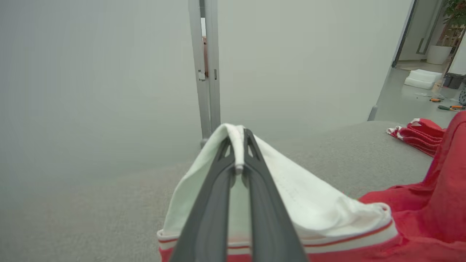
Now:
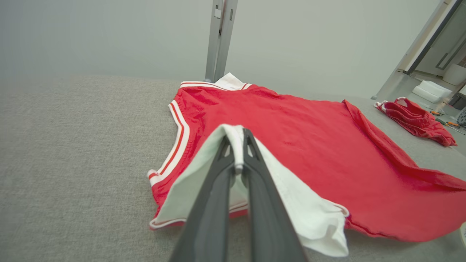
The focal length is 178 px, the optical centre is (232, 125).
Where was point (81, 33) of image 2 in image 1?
[68, 129]
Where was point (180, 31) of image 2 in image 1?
[168, 102]
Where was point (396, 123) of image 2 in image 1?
[419, 151]
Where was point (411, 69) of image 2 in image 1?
[395, 61]
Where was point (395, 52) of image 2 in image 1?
[381, 61]
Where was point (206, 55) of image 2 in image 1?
[199, 116]
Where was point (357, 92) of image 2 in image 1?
[356, 107]
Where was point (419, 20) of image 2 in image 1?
[395, 27]
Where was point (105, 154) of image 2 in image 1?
out of view
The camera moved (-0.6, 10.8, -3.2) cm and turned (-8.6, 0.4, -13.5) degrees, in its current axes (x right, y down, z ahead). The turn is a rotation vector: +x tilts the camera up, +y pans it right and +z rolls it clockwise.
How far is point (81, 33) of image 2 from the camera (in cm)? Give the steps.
Match in image 1: (68, 129)
Lens distortion: too large to triangulate
Depth by eye ≈ 53.2 cm
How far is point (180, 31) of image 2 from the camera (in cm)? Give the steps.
Match in image 1: (168, 102)
Lens distortion: small
Corrected for the turn = (168, 102) rotated by (8.6, -0.4, 13.5) degrees = (175, 59)
Disparity in y = 59 - 31 = 28 px
Pixels from centre = 59 - 125 = -66 px
Depth = (focal length * move down - pixels from centre * move ahead) / disparity = (178 * 10.8 - (-66) * (-3.2)) / 28 = (1922.4 - 211.2) / 28 = 1711.2 / 28 = 61.1 cm
